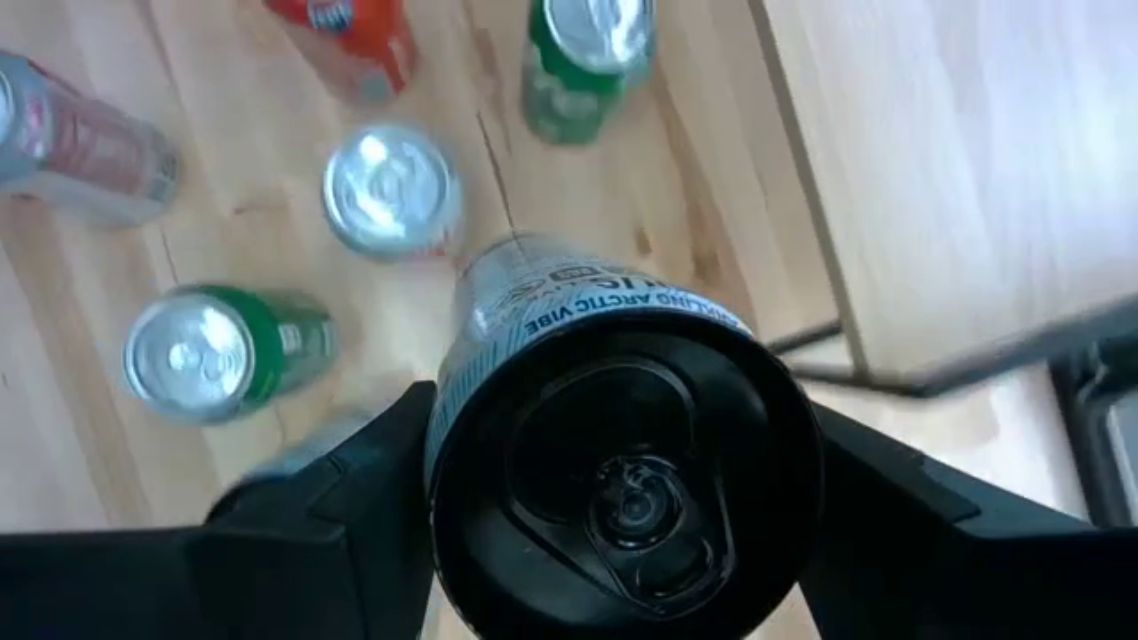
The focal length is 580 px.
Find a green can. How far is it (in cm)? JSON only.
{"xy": [591, 45], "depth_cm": 26.6}
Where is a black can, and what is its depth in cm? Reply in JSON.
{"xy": [623, 470], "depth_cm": 7.8}
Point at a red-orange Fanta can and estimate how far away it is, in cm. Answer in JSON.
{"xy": [352, 38], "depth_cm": 28.5}
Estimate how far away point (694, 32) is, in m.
0.397
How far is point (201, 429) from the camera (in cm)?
36.1
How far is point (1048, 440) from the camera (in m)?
0.428
